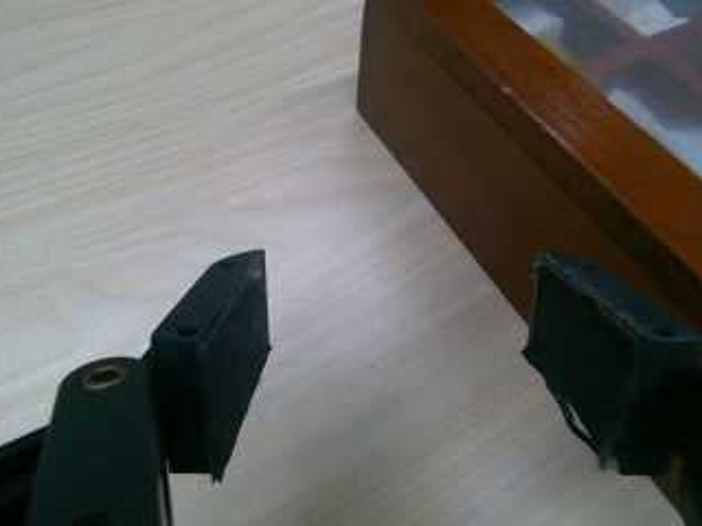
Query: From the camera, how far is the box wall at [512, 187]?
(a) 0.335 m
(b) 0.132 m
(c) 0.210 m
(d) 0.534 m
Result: b
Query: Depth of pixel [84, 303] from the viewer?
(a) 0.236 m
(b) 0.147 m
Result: b
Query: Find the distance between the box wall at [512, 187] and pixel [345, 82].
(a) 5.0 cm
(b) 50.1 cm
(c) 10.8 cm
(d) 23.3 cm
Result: c
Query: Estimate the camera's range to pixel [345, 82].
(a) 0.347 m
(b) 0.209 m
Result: b
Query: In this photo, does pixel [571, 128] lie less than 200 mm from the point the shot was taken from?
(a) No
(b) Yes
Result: b
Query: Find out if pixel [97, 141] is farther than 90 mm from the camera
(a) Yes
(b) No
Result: a
